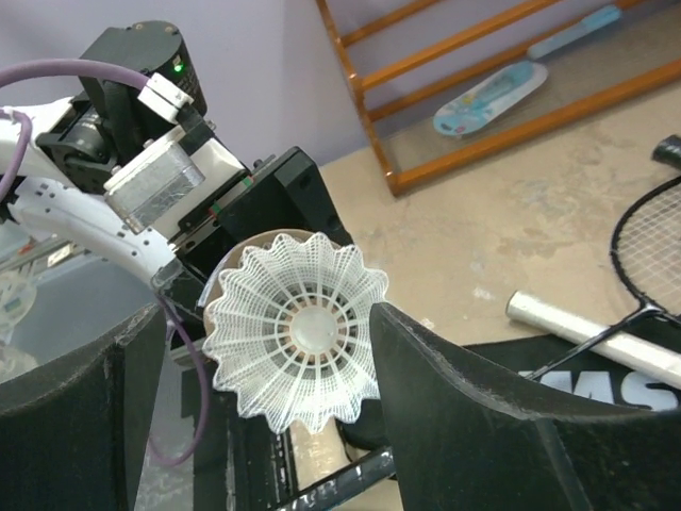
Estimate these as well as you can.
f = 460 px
> In photo terms, if a rope tied to the white-wrapped racket handle is pulled rightwards, does the white-wrapped racket handle move toward the centre or away from the centre?
away from the centre
> In a horizontally mirrored copy of this shot, the white feather shuttlecock sits on which side of the white-wrapped racket handle, left or right?
right
> A gripper starting at the camera moves straight at a fixed speed. Which of the white-wrapped racket handle or the white feather shuttlecock takes less time to reach?
the white feather shuttlecock
> If the camera's view of one object were obstructed by the other after lining them up, which would be getting obstructed, the white feather shuttlecock or the white-wrapped racket handle?
the white-wrapped racket handle
